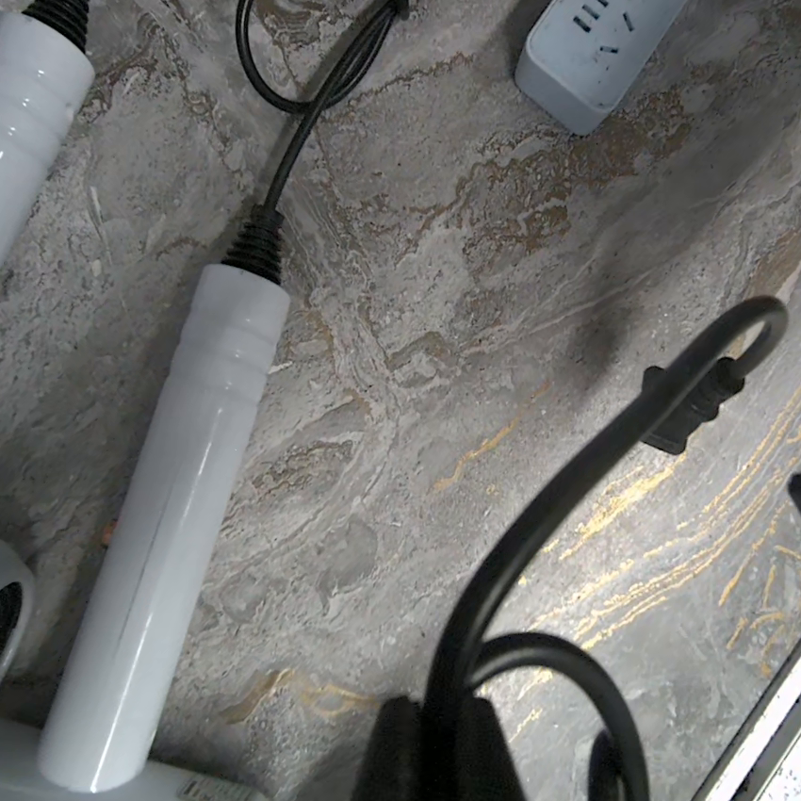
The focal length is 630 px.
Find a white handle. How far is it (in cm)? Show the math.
Location: (153, 571)
Endpoints: (118, 516), (211, 548)
Size in the image = √((211 − 118)² + (548 − 516)²) = 98 px
Real size ≈ 3.2 cm
Depth = focal length × real size ÷ size in the image = 630 × 3.2 ÷ 98 = 20.6 cm
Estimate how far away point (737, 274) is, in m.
0.28
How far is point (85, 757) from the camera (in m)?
0.20
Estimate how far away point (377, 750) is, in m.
0.08
